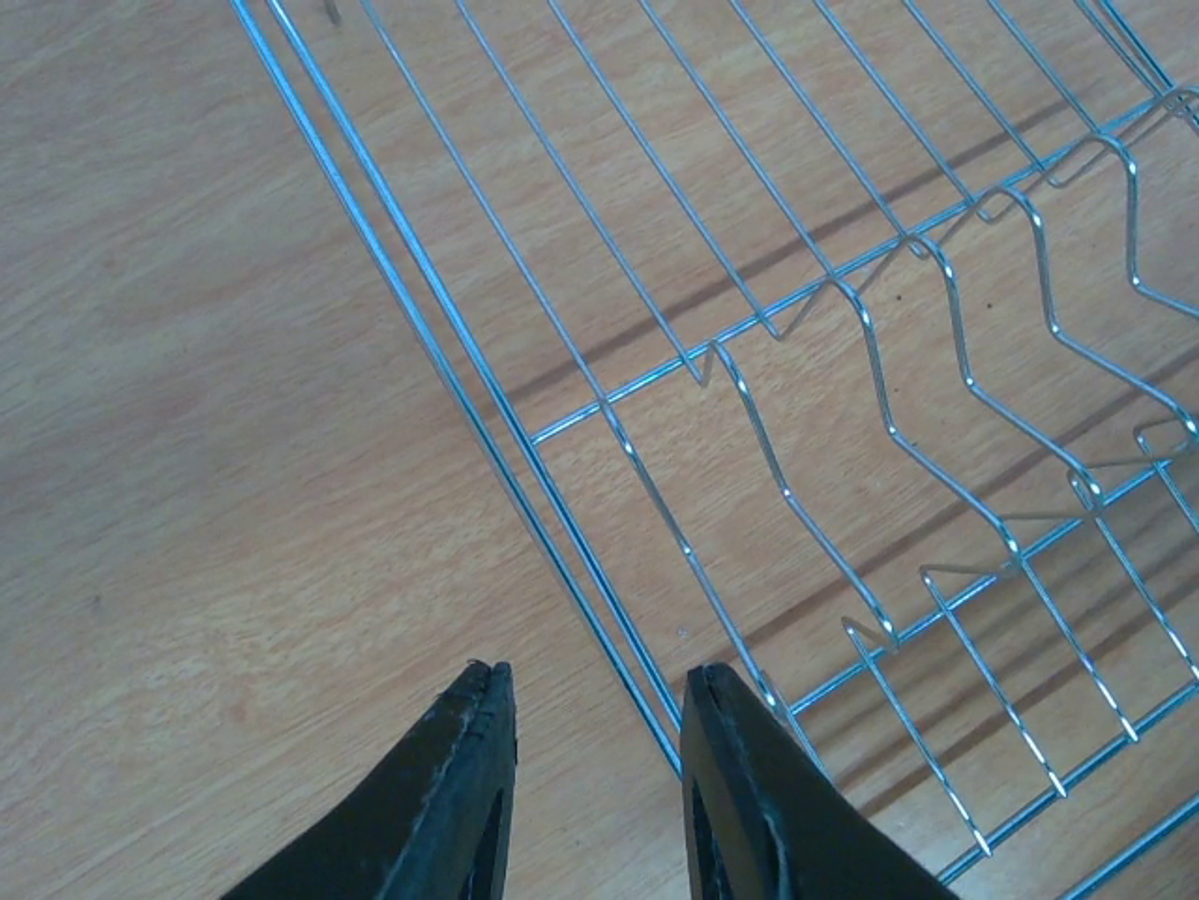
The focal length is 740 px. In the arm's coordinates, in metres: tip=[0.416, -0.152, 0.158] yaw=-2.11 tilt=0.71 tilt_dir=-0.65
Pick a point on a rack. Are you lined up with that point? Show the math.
Rack: pixel (1096, 139)
Where the gripper would land if lowered straight down: (557, 662)
Gap right in the picture ≈ 0.214 m
Gap up in the picture ≈ 0.204 m
Picture right, in the arm's axes = (cos(yaw), sin(yaw)) = (cos(-2.11), sin(-2.11)) = (-0.513, -0.858)
Picture up, in the arm's axes = (-sin(yaw), cos(yaw)) = (0.858, -0.513)
Move = gap right × picture right + gap up × picture up = 0.214 × (-0.513, -0.858) + 0.204 × (0.858, -0.513) = (0.065, -0.288) m
New position = tip + move = (0.416, -0.152) + (0.065, -0.288) = (0.481, -0.440) m
Length of the move = √(0.065² + (-0.288)²) = 0.295 m
Lined up (within 0.02 m)? 0.295 ≥ 0.02, so no
